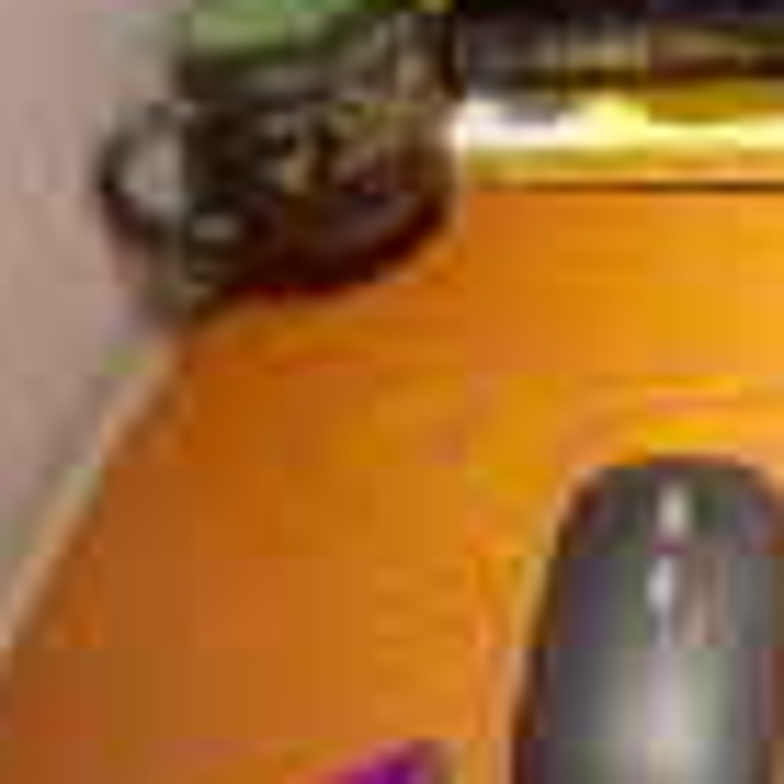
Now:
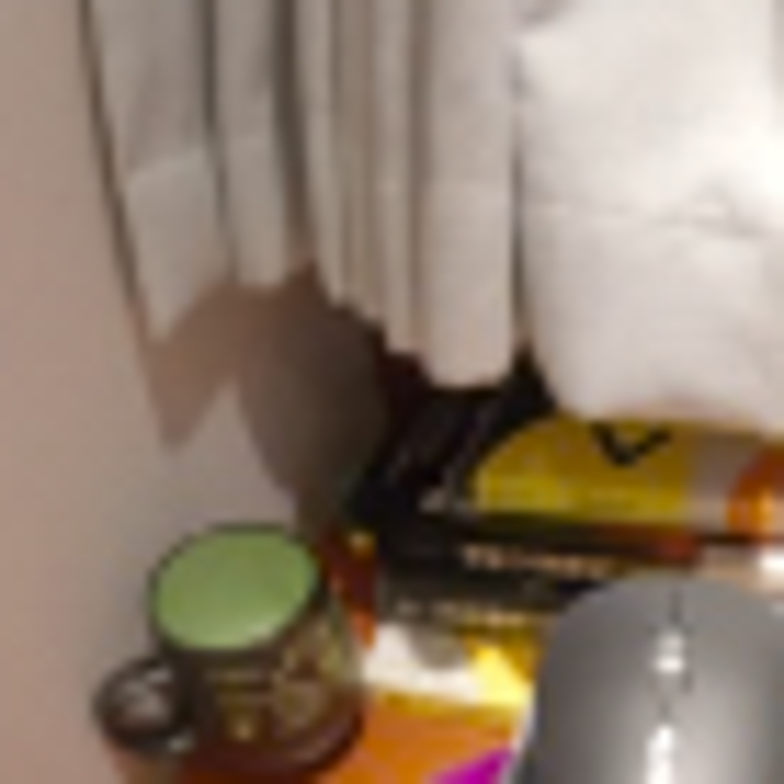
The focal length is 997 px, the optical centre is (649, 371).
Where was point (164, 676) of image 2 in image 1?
[190, 109]
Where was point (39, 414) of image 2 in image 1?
out of view
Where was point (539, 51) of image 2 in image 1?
out of view
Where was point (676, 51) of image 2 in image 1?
out of view
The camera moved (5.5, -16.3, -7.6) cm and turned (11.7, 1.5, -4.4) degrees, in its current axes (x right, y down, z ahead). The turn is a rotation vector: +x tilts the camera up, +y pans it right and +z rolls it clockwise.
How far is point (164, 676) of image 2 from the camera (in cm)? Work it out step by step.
Same point in image 1: (190, 109)
Lens distortion: too large to triangulate
Estimated depth ≈ 37.1 cm
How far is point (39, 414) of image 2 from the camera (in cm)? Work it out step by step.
Same point in image 1: out of view, so can't triangulate
Estimated depth ≈ 32.8 cm
